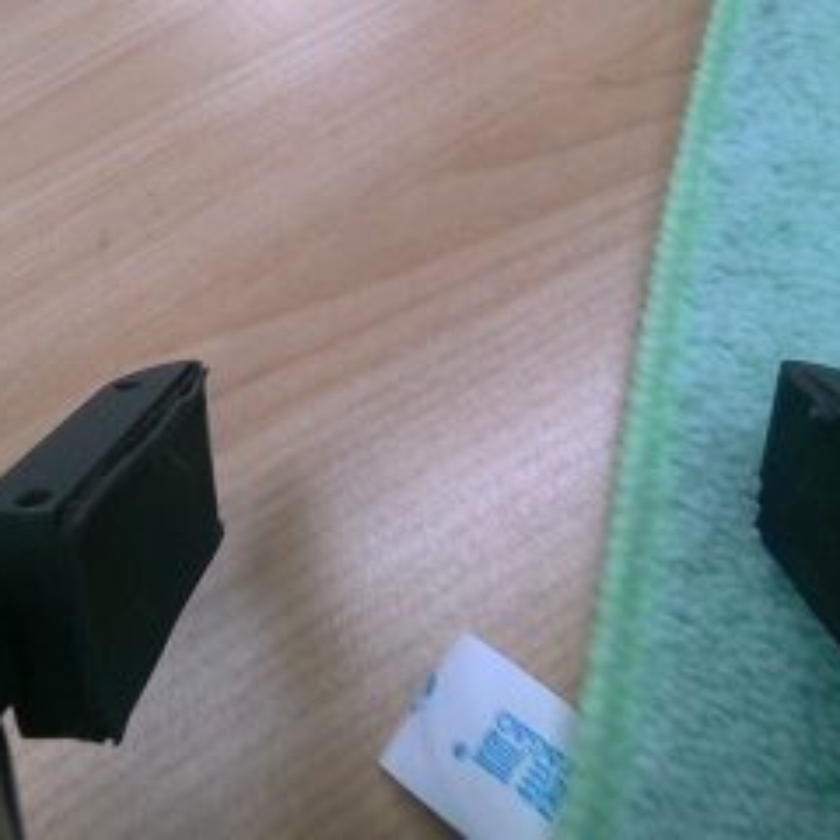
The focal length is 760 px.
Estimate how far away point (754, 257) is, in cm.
11.9
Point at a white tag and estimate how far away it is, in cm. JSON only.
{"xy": [474, 757], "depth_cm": 9.8}
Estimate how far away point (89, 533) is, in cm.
6.7
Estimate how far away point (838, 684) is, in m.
0.088
